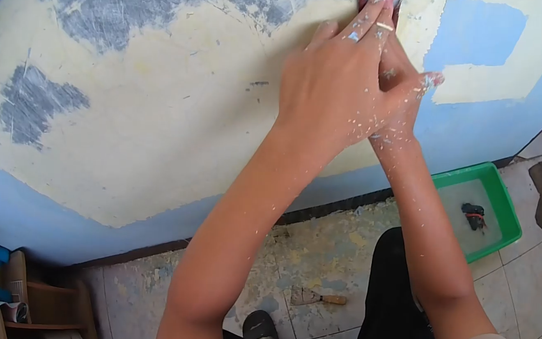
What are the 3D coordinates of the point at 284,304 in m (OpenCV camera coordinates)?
(0.026, 0.423, 0.718)

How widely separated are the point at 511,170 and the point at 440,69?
38.21 inches

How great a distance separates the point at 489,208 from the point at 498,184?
10.2 centimetres

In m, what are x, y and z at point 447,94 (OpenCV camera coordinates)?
(0.308, -0.148, 0.361)

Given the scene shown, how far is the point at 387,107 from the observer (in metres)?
0.193

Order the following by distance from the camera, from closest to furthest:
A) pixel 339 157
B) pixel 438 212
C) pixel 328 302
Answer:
pixel 438 212 → pixel 339 157 → pixel 328 302

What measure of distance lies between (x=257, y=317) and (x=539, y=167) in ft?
4.813

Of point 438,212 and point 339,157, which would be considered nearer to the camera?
point 438,212

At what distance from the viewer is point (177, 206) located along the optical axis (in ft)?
1.920

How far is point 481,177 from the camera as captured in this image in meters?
0.741

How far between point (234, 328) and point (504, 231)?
1.044 m

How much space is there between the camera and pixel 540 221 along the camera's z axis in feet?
2.002

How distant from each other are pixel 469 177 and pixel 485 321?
795 millimetres

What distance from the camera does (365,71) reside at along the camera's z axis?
0.613 ft

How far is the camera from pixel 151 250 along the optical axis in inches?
33.61

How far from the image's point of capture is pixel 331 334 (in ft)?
2.104

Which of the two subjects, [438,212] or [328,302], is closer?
[438,212]

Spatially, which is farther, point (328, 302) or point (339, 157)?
point (328, 302)

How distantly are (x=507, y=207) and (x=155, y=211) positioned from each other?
1.133 meters

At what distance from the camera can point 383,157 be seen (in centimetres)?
26.5

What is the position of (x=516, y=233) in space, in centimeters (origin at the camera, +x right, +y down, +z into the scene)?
(83.5, 20.4, 53.8)

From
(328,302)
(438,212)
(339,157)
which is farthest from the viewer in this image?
(328,302)

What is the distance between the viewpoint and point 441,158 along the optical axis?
0.585 meters
